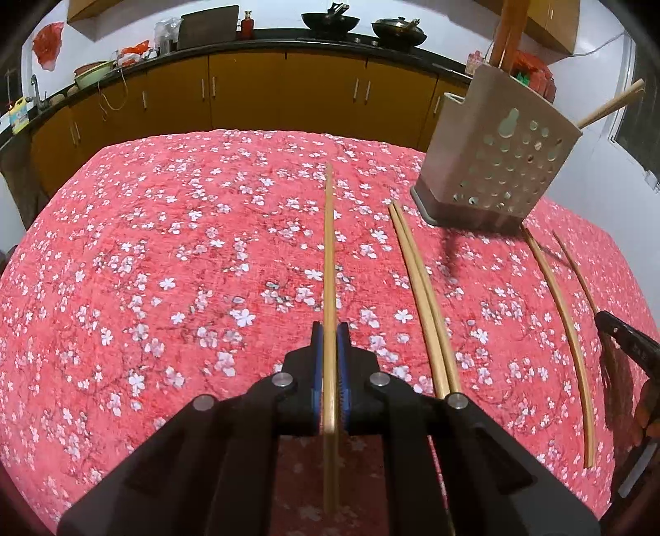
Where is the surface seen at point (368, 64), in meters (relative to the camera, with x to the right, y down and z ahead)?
(0.181, -0.932, 0.870)

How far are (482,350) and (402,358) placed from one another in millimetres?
56

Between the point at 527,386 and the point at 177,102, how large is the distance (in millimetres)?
1504

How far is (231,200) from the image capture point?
7.31 inches

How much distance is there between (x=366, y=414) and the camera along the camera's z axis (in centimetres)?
6.4

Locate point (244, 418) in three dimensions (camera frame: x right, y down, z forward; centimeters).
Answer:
(-2.3, 4.1, 5.8)

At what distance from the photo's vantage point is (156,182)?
0.194m

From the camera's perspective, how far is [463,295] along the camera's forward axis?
15.5 centimetres

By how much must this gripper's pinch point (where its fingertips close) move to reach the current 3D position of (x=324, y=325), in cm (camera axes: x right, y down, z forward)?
(-0.2, -0.6, -0.6)

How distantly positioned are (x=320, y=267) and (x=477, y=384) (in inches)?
4.65

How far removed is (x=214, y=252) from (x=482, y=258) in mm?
202

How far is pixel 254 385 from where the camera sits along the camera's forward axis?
0.236 ft

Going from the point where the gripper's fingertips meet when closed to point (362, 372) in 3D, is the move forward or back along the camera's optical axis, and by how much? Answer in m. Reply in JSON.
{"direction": "back", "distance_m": 0.049}

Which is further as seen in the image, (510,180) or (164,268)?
(510,180)

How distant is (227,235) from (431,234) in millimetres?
154

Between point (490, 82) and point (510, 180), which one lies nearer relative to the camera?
point (490, 82)

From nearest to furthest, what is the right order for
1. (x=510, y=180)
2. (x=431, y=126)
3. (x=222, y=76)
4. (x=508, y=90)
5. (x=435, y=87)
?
1. (x=508, y=90)
2. (x=510, y=180)
3. (x=222, y=76)
4. (x=435, y=87)
5. (x=431, y=126)

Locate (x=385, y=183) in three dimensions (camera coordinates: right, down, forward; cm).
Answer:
(5.4, -8.2, 22.9)

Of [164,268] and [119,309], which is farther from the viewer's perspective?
[164,268]

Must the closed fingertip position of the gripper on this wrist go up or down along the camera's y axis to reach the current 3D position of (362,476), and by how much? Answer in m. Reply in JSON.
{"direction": "down", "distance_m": 0.057}

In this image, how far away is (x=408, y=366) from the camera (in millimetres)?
121

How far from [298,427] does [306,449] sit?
0.044 metres

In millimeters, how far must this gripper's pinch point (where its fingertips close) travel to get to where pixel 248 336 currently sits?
41

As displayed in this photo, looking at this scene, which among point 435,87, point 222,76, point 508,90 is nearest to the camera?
point 508,90

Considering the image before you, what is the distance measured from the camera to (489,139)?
134mm

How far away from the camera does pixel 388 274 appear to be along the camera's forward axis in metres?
0.158

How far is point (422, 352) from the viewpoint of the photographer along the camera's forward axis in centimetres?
12.6
